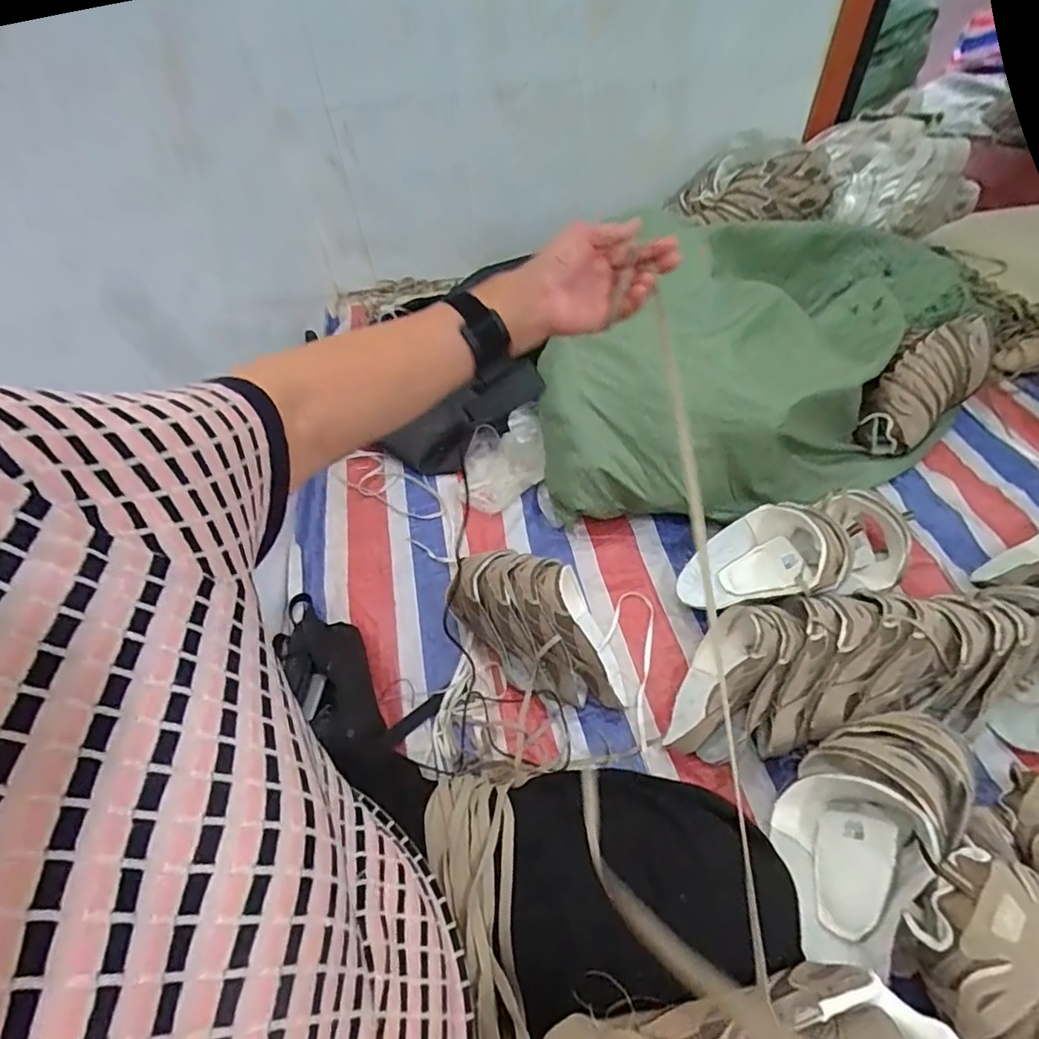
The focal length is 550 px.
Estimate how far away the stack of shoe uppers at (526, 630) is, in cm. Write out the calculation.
Edge pixels: (461, 560), (625, 707)
Physical span ≈ 34.7 cm
Span in pixels = √((625 - 461)² + (707 - 560)²) = 220 px
Depth = focal length · physical span / span in pixels = 550 · 34.7 / 220 = 86.8 cm
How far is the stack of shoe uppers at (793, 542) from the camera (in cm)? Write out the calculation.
Edge pixels: (680, 573), (912, 548)
Physical span ≈ 37.4 cm
Span in pixels = √((912 - 680)² + (573 - 548)²) = 233 px
Depth = focal length · physical span / span in pixels = 550 · 37.4 / 233 = 88.3 cm
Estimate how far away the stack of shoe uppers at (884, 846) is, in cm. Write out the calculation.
Edge pixels: (931, 717), (805, 958)
Physical span ≈ 31.2 cm
Span in pixels = √((931 - 805)² + (958 - 717)²) = 272 px
Depth = focal length · physical span / span in pixels = 550 · 31.2 / 272 = 63.1 cm
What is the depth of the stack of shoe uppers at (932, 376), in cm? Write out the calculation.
Edge pixels: (856, 445), (987, 320)
Physical span ≈ 35.5 cm
Span in pixels = √((987 - 856)² + (445 - 320)²) = 181 px
Depth = focal length · physical span / span in pixels = 550 · 35.5 / 181 = 107.9 cm
